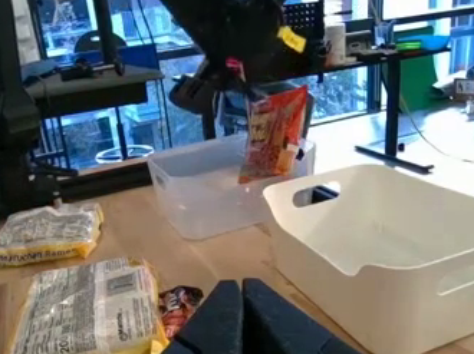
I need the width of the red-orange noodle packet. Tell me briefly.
About 67mm.
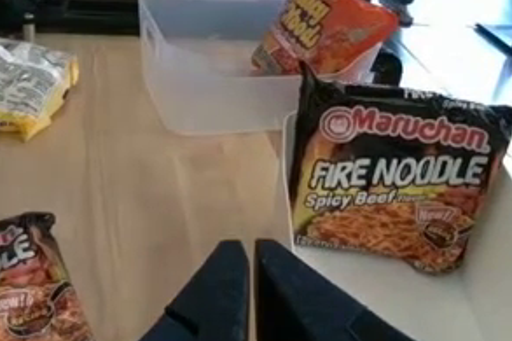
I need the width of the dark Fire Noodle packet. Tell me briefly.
About 118mm.
